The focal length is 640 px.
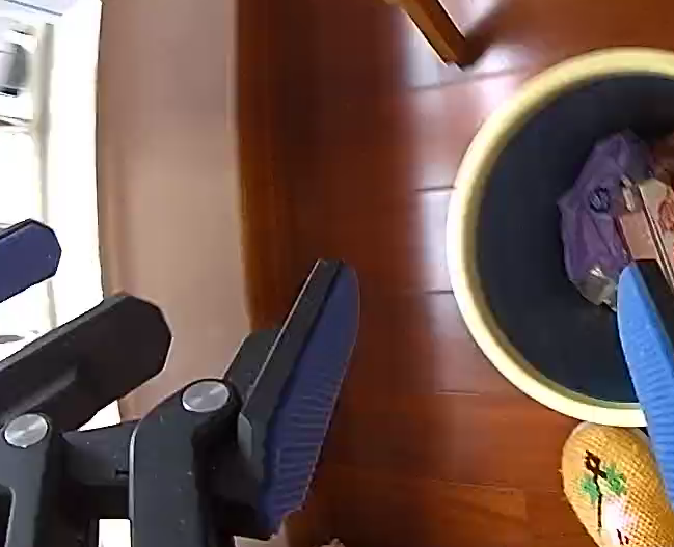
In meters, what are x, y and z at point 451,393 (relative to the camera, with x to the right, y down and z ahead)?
(0.131, 0.148, 0.761)

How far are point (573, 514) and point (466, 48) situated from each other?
0.56 meters

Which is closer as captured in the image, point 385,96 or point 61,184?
point 61,184

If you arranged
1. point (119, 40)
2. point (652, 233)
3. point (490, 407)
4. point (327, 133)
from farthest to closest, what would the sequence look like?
1. point (327, 133)
2. point (490, 407)
3. point (119, 40)
4. point (652, 233)

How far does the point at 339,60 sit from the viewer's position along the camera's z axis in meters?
0.81

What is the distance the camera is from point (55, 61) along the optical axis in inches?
26.92

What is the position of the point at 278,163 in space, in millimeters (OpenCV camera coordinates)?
(-81, -148, 875)

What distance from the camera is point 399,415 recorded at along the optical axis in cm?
81.3

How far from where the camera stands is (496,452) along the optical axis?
0.73 m

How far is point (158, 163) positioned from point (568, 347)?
0.49m

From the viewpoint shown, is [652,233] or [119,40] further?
[119,40]

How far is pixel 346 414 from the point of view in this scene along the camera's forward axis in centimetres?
87.0

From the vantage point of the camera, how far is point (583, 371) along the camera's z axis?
0.45 metres

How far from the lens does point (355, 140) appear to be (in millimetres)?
808

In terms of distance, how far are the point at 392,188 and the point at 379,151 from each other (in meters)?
0.05

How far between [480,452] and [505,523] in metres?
0.10

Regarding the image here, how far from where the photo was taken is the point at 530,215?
501 millimetres

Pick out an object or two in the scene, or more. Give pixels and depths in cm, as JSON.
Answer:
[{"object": "bin", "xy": [497, 197], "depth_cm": 45.7}]
